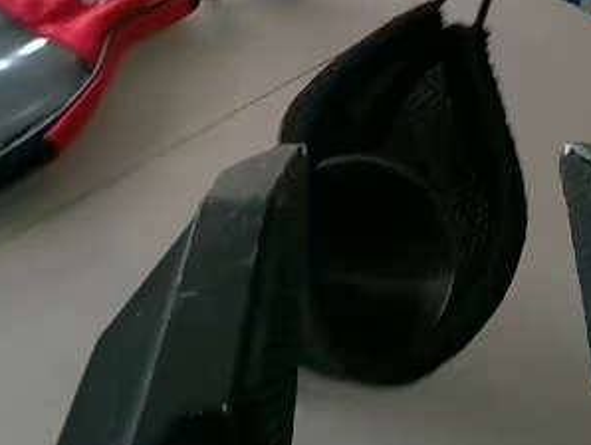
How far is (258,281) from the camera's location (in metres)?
0.070

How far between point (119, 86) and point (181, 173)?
6.4cm

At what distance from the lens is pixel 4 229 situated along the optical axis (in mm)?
308

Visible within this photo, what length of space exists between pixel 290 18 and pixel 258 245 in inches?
17.25

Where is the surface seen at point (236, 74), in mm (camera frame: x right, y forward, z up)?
(-32, 426, 81)

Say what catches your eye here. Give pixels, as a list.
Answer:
- pouch (411, 203)

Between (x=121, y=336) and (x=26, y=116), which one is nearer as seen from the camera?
(x=121, y=336)

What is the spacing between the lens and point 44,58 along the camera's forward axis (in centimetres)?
35.8

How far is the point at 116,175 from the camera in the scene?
345 mm

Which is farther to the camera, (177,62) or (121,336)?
(177,62)

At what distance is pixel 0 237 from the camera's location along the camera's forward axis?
0.305 meters

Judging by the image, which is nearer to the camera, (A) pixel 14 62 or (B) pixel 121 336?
(B) pixel 121 336

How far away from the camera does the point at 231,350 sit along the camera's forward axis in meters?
0.064

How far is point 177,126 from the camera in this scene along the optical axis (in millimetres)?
381

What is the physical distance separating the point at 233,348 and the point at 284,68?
1.297 feet

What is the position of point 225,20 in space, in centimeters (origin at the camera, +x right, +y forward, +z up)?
(-4.2, 46.4, 12.1)

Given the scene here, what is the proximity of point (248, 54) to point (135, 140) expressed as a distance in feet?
0.360

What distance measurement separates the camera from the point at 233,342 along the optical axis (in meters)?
0.064
